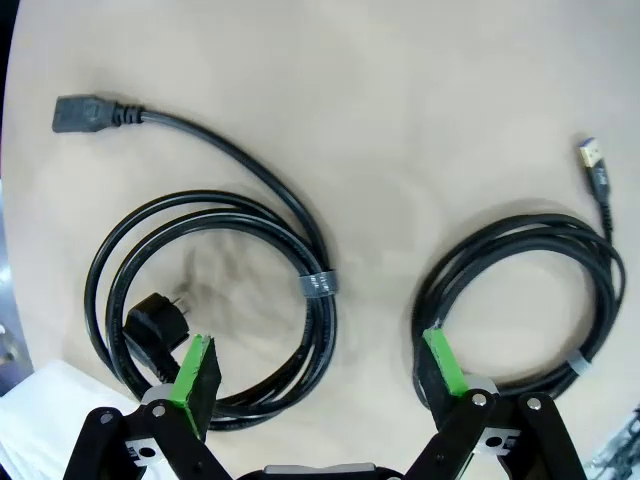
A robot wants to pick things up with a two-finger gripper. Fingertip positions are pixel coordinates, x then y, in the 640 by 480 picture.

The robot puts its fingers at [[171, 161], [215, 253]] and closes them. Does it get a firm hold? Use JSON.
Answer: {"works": true}

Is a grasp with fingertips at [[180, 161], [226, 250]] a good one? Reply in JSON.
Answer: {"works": true}

